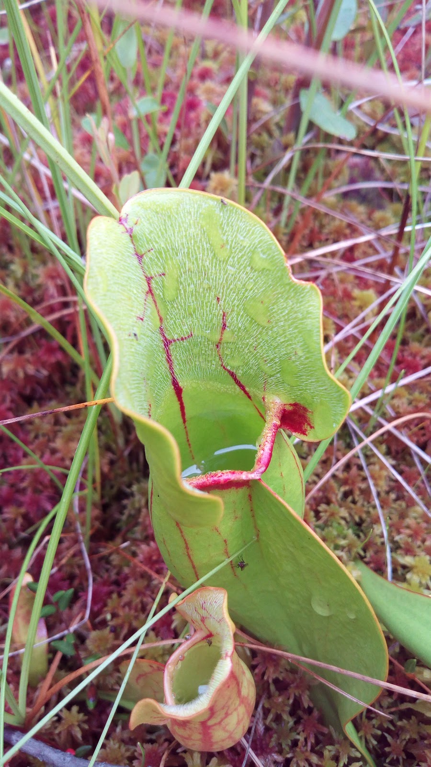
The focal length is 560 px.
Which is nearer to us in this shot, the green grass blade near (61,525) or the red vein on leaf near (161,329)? The closer one is the red vein on leaf.
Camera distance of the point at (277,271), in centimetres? Depth: 12.5 cm.
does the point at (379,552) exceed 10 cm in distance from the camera yep
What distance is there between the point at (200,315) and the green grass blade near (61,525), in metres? approx 0.071 m
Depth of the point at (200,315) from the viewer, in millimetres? It's about 134 mm away.
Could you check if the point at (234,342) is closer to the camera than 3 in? nope
